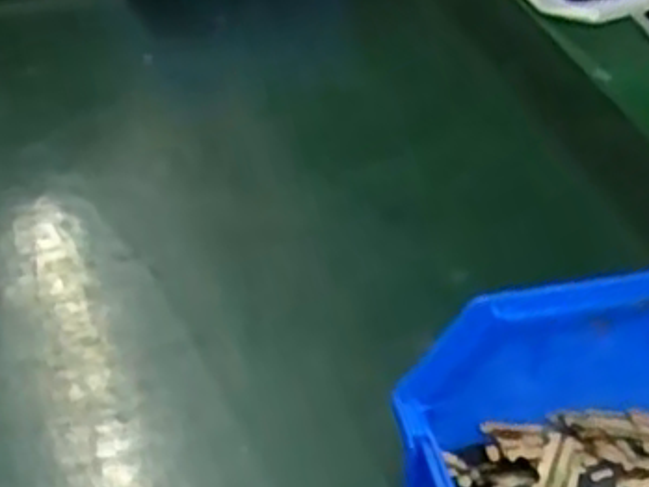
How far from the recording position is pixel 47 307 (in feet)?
1.42

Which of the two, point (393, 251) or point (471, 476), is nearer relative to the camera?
point (471, 476)

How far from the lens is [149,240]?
458 mm

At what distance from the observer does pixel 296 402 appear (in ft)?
1.32

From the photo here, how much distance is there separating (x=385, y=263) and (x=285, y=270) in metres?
0.04

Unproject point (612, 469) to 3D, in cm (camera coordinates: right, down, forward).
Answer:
(8.8, 6.9, 35.6)

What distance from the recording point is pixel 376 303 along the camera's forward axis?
44.2cm

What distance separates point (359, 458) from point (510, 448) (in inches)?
2.13

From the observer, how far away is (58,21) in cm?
60.9

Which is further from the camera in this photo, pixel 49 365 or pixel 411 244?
pixel 411 244

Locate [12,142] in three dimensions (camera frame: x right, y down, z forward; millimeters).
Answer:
(-144, -47, 529)

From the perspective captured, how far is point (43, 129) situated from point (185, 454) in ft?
0.74

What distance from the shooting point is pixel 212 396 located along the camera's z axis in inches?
15.64

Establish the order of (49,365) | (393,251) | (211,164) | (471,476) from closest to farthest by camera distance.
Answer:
1. (471,476)
2. (49,365)
3. (393,251)
4. (211,164)

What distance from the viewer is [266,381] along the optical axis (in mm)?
409

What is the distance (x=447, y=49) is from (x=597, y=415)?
0.23 metres

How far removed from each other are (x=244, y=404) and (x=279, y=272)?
0.07m

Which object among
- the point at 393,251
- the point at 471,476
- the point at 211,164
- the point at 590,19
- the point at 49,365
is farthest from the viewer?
the point at 590,19

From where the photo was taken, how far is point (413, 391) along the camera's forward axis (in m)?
0.35

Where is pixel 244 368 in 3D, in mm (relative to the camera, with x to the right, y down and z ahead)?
(-29, 45, 412)

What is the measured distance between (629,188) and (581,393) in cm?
14.1

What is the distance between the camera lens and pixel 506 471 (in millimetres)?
356

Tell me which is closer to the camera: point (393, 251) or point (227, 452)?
point (227, 452)
